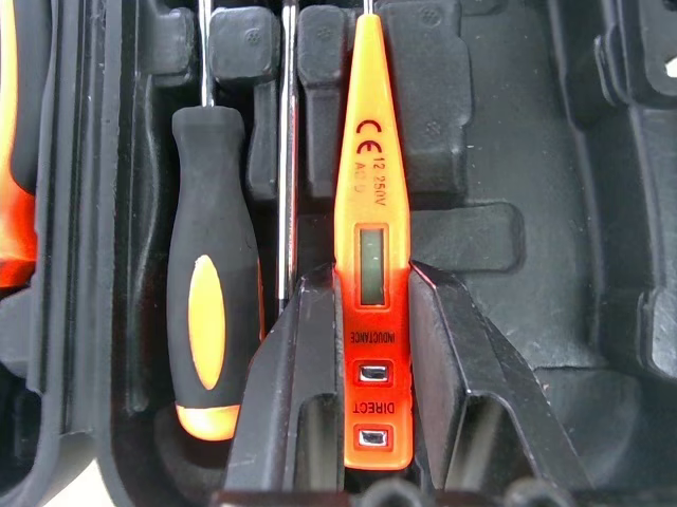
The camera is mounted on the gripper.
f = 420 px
Q: how about the spot at pixel x=345, y=294, is it farther than 0.13 m from the camera
A: no
Q: how about the spot at pixel x=78, y=266, is it farther than 0.2 m from the camera
A: no
Q: how about the spot at pixel x=2, y=254, is it farther than 0.043 m from the camera
A: yes
Q: how about the spot at pixel x=44, y=410, is it farther than 0.06 m from the camera
A: yes
Q: how about the spot at pixel x=412, y=292, is it farther than 0.15 m from the camera
A: no
Q: how about the spot at pixel x=26, y=82, is it farther than 0.2 m from the camera
A: no
